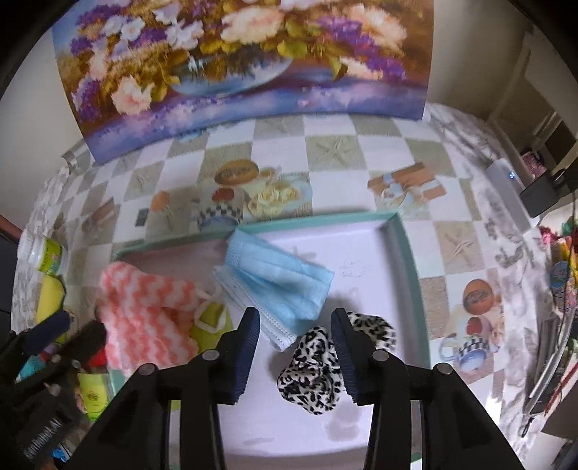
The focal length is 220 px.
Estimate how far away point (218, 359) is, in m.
0.074
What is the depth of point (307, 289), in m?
0.171
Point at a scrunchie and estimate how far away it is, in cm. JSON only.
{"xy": [311, 382], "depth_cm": 14.1}
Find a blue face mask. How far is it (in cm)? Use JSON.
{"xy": [262, 276], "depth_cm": 17.0}
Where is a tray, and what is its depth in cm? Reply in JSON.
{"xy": [366, 248], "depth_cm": 19.9}
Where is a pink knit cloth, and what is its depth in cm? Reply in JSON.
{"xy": [145, 312], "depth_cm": 14.8}
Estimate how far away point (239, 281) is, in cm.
17.0
